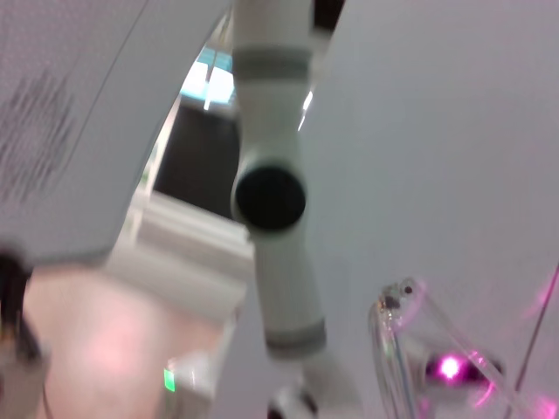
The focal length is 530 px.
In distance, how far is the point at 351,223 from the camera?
29.33 inches

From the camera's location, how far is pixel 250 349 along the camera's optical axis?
2.544 ft

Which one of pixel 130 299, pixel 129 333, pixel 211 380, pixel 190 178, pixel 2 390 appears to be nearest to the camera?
pixel 2 390

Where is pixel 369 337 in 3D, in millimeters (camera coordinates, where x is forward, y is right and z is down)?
(725, 115, 173)

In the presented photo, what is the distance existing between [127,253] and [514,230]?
153.97 inches

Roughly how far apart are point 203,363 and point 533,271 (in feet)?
5.781

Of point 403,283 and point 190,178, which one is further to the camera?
point 190,178

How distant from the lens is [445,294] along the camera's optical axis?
0.700m

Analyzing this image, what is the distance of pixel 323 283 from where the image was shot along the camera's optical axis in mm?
750

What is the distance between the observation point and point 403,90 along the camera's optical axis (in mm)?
739

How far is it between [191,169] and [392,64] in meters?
4.134

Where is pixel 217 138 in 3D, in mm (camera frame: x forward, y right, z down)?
(4688, -598, -647)

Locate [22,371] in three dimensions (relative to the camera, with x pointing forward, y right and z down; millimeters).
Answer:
(1154, -569, 347)

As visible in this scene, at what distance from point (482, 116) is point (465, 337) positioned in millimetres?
290

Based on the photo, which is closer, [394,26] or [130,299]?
[394,26]

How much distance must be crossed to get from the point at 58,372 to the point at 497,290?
6.941ft

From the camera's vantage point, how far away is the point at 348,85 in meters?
0.764

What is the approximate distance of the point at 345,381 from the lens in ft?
2.392

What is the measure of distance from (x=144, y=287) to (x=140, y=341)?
0.949 meters

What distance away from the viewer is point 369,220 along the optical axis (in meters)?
0.738

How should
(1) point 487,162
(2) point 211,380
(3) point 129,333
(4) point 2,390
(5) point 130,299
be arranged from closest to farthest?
1. (1) point 487,162
2. (4) point 2,390
3. (2) point 211,380
4. (3) point 129,333
5. (5) point 130,299

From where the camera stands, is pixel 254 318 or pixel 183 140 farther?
pixel 183 140

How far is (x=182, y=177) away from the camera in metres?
4.783
